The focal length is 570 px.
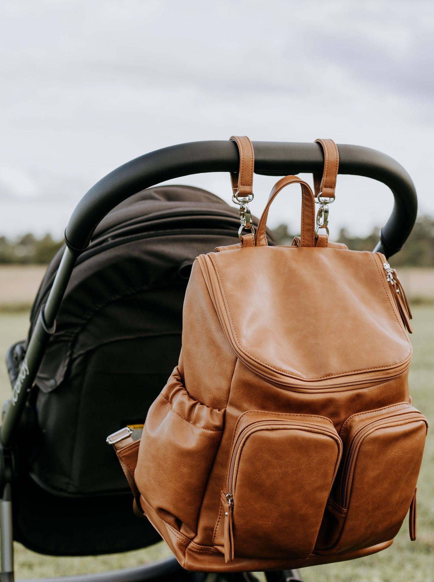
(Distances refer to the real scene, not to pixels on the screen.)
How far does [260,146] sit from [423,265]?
43.2 feet

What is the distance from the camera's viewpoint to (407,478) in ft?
2.86

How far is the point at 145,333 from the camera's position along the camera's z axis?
126 cm

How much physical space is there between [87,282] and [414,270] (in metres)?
13.1

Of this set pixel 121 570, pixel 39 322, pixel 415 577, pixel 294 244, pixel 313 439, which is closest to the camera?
pixel 313 439

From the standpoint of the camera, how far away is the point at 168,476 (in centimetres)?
82

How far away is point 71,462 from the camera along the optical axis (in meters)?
1.30

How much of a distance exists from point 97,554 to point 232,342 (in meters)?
1.19

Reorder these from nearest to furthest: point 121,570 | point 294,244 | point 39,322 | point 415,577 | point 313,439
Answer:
point 313,439, point 294,244, point 39,322, point 121,570, point 415,577

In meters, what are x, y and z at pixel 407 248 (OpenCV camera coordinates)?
(4.32, -0.97, 12.93)

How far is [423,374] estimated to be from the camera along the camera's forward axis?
595 cm

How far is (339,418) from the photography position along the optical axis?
0.82 meters

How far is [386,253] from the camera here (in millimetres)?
1206

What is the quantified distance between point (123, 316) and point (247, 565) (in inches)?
22.7

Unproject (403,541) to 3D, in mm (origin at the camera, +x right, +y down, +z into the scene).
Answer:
(778, 1046, 2389)

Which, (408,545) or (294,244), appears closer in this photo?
(294,244)

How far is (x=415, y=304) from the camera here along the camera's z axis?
1231cm

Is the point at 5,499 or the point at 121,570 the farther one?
the point at 121,570

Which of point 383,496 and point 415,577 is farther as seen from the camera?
point 415,577

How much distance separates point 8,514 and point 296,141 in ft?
3.25

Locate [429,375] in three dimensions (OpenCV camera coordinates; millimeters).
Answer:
(2185, 866, 5877)

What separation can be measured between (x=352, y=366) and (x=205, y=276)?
0.81 feet

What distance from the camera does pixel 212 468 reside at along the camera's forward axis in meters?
0.82
